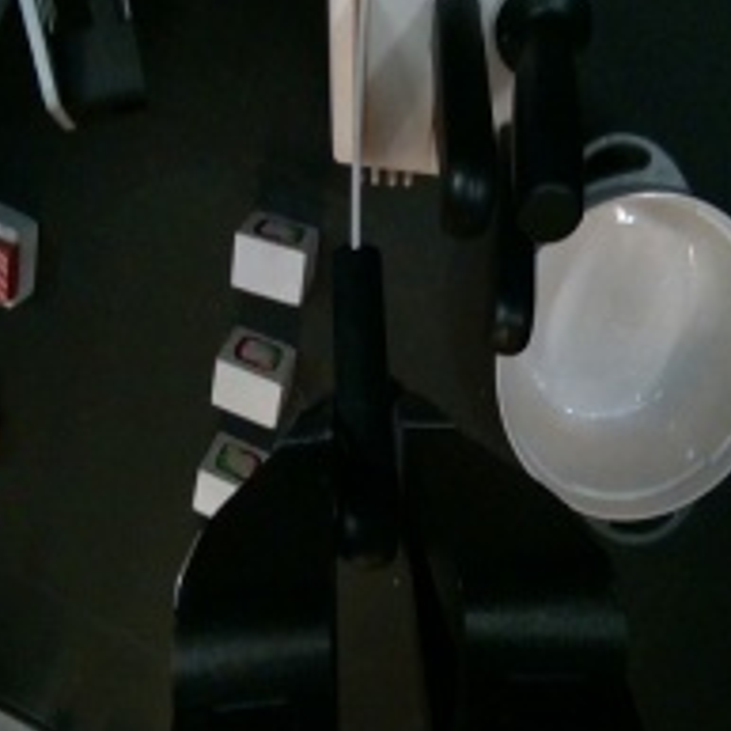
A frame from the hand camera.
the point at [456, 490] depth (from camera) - 93 millimeters.
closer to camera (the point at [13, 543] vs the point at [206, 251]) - The point at [206, 251].
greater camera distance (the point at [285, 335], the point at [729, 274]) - The point at [285, 335].
